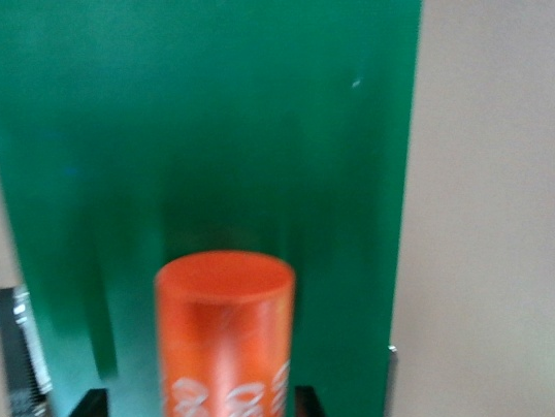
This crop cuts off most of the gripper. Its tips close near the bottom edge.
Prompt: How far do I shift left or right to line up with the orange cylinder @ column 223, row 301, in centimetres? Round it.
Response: Right 1 centimetre.

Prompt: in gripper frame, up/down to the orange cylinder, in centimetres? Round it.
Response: Up 5 centimetres.

